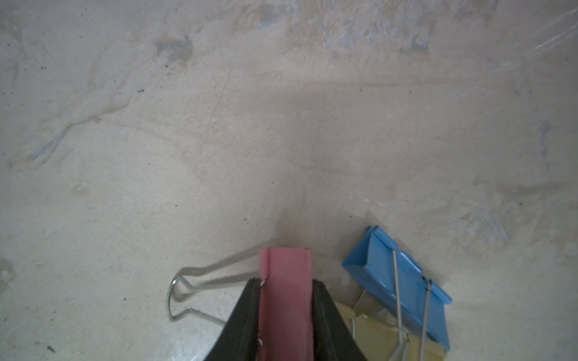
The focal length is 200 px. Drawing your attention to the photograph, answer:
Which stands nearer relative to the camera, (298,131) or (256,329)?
(256,329)

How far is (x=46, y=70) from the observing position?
0.399ft

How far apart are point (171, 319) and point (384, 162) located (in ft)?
0.48

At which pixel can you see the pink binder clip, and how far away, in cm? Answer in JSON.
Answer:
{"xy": [286, 265], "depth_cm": 8.8}

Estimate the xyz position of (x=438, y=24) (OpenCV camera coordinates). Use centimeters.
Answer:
(8.9, -8.4, 11.8)

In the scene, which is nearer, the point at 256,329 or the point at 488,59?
the point at 256,329

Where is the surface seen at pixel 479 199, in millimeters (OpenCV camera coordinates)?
(108, 11, 113)

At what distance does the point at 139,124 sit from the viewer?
0.12 meters

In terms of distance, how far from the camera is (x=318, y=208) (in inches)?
4.51

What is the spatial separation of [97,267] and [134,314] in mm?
33

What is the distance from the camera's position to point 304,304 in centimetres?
8.1

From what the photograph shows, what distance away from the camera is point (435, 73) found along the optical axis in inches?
4.59

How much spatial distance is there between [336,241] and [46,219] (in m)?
0.17

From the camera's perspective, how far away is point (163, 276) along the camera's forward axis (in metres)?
0.12

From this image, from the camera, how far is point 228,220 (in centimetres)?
11.5

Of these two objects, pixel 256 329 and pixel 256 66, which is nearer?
pixel 256 329

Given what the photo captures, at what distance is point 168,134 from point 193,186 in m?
0.03

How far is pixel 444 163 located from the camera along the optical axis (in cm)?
11.4
